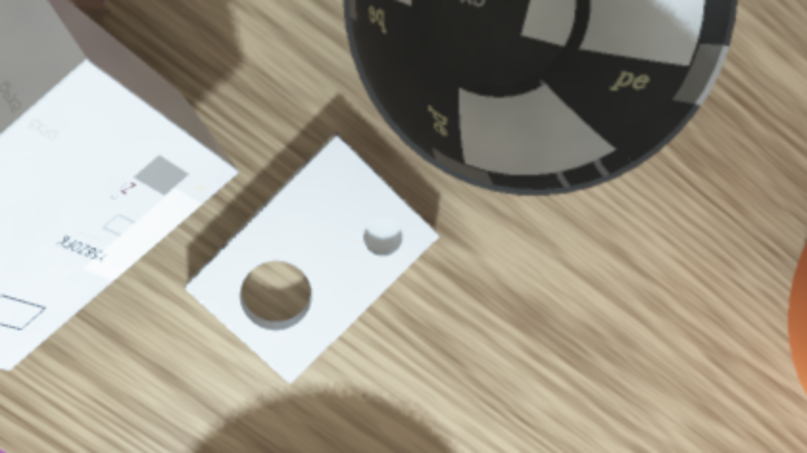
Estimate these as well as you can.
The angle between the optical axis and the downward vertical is 14 deg.
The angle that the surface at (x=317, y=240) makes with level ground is 0 deg.
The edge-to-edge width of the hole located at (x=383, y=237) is 1.6 cm.
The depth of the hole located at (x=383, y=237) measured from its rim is 0.5 cm.
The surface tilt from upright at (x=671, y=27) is 25 deg.
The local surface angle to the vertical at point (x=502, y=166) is 22 deg.
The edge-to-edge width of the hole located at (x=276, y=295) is 2.9 cm.
